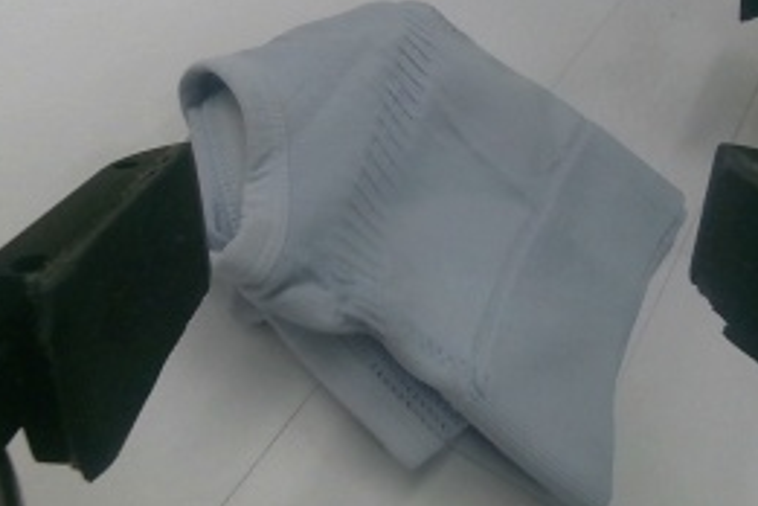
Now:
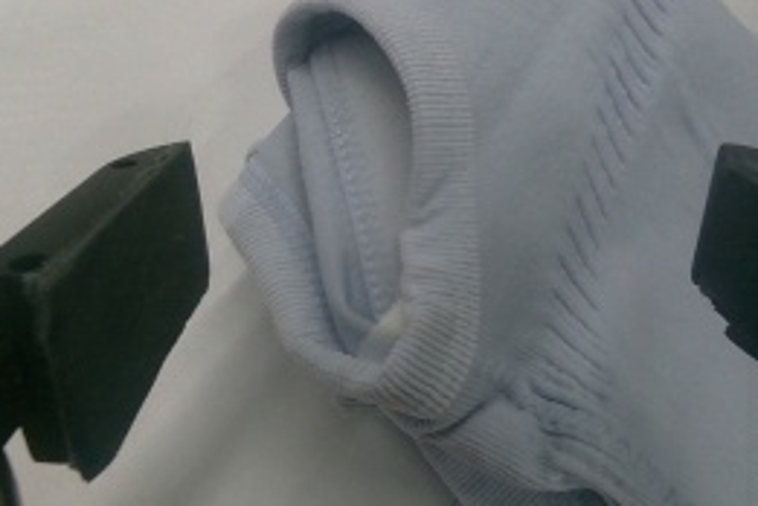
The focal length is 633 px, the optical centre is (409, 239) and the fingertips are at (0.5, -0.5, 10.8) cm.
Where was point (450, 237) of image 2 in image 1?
[271, 186]
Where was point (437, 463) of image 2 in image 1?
[287, 341]
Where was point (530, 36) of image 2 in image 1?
[329, 79]
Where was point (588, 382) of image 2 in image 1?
[367, 272]
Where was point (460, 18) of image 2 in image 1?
[282, 72]
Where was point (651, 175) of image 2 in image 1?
[426, 159]
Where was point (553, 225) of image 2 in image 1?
[344, 184]
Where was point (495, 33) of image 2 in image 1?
[305, 79]
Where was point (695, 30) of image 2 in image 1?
[454, 71]
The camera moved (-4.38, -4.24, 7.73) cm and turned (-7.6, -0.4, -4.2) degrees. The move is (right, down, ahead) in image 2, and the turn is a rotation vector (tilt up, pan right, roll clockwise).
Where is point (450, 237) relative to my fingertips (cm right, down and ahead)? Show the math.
In image 1: (271, 186)
Lens distortion: small
Without the rotation = (271, 186) rotated by (7.6, 0.4, 4.2) degrees = (280, 90)
Shift in x = 280 - 450 = -170 px
Pixels from centre = 280 - 409 = -129 px
Depth = (focal length * move right - pixels from centre * move ahead) / shift = (633 * (-4.38) - (-129) * 7.73) / (-170) = (-2772.54 - (-997.17)) / (-170) = -1775.37 / (-170) = 10.4 cm
Right of the camera = (x - centre x) * depth / focal length = (450 - 409) * 10.4 / 633 = 0.7 cm
Down from the camera = (y - centre y) * depth / focal length = (237 - 239) * 10.4 / 633 = 0.0 cm
From the fingertips = (right, down, depth) - fingertips = (0.7, 0.0, 10.4) - (0.5, -0.5, 10.8) = (0.2, 0.5, -0.4) cm
Would the fingertips close on that exact spot? yes
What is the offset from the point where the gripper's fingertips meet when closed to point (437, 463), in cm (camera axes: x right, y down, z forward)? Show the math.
In image 1: (287, 341)
Lens distortion: small
Without the rotation = (287, 341) rotated by (7.6, 0.4, 4.2) degrees = (289, 247)
Shift in y = 247 - 463 = -216 px
Pixels from centre = 247 - 239 = 8 px
Depth = (focal length * move down - pixels from centre * move ahead) / shift = (633 * (-4.24) - 8 * 7.73) / (-216) = (-2683.92 - 61.84) / (-216) = -2745.76 / (-216) = 12.7 cm
Right of the camera = (x - centre x) * depth / focal length = (437 - 409) * 12.7 / 633 = 0.6 cm
Down from the camera = (y - centre y) * depth / focal length = (463 - 239) * 12.7 / 633 = 4.5 cm
From the fingertips = (right, down, depth) - fingertips = (0.6, 4.5, 12.7) - (0.5, -0.5, 10.8) = (0.1, 5.0, 1.9) cm
Would the fingertips close on that exact spot? no
